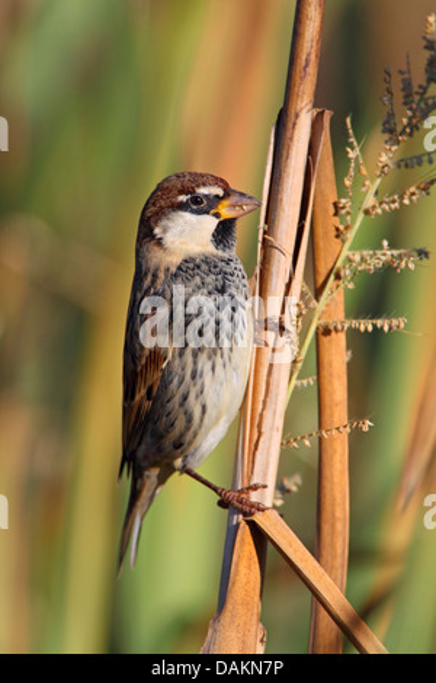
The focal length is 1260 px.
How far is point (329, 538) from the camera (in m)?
0.39
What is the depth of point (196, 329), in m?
0.45
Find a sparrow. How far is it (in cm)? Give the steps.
Location: (183, 339)
Edges: (131, 563), (204, 173)
Span in the image = sqrt((204 - 131)**2 + (563 - 173)**2) = 397 px
Real span ~ 14.3 cm
Distance from the camera = focal length * real span / span in the image = 1260 * 14.3 / 397 = 45.4 cm
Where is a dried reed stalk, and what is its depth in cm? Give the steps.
Location: (327, 404)
Edges: (327, 112), (332, 648)
Span in the image = sqrt((332 - 327)**2 + (648 - 112)**2) = 536 px
Real span ~ 16.4 cm
Distance from the camera = focal length * real span / span in the image = 1260 * 16.4 / 536 = 38.6 cm
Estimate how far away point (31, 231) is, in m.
0.47
